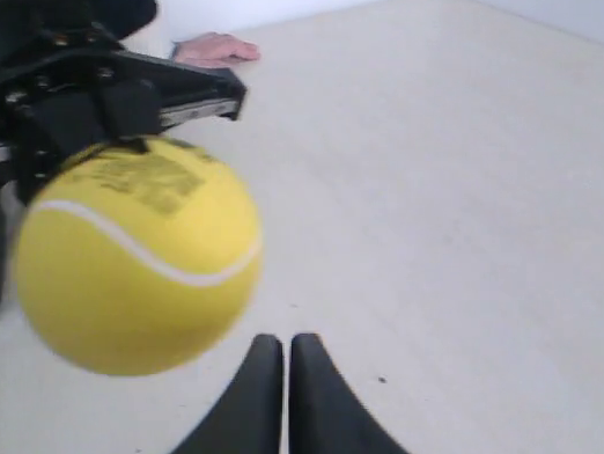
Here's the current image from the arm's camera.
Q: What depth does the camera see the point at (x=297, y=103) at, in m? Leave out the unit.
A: 0.613
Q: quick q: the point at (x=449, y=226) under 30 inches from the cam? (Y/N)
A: Y
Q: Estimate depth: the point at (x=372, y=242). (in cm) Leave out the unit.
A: 40.5
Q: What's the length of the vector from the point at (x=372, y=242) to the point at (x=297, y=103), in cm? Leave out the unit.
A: 25.9
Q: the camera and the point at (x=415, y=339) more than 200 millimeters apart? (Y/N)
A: Y
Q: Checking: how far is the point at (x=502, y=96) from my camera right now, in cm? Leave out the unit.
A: 58.8
